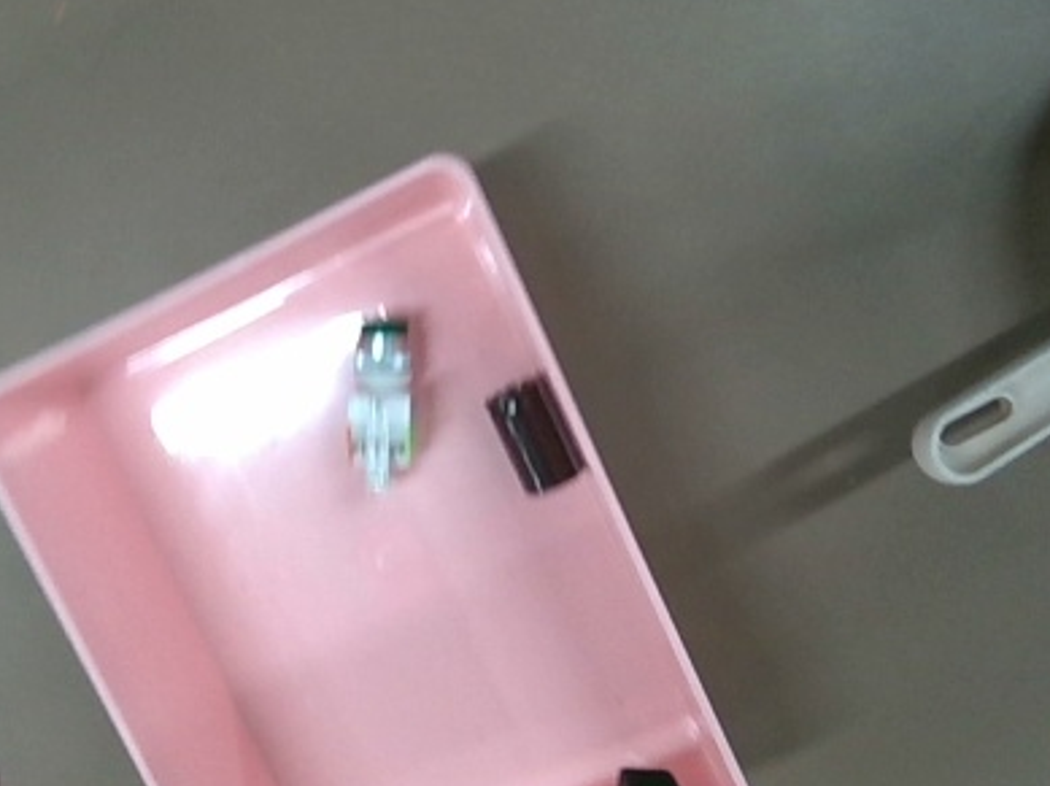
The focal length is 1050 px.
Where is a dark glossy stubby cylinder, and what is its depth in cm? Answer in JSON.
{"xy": [538, 438], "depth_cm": 49.9}
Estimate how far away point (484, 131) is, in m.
0.501
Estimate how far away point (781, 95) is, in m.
0.482
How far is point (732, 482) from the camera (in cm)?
51.1
